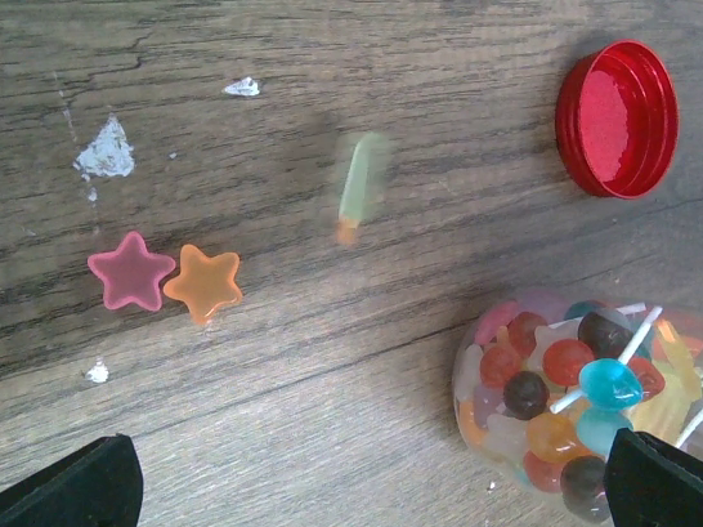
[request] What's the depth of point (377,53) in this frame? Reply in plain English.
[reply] The camera's distance to point (377,53) comes out to 17.0 cm.
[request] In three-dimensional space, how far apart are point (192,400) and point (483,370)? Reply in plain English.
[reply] The real-world distance between point (192,400) and point (483,370) is approximately 9.5 cm.
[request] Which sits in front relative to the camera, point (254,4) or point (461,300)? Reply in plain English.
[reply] Comparing point (254,4) and point (461,300), the smaller distance from the camera belongs to point (254,4).
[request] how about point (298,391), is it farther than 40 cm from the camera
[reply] no
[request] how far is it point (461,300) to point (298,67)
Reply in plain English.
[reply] The actual distance between point (461,300) and point (298,67) is close to 10.0 cm.
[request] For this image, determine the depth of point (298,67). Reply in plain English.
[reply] From where the picture was taken, point (298,67) is about 15.8 cm away.
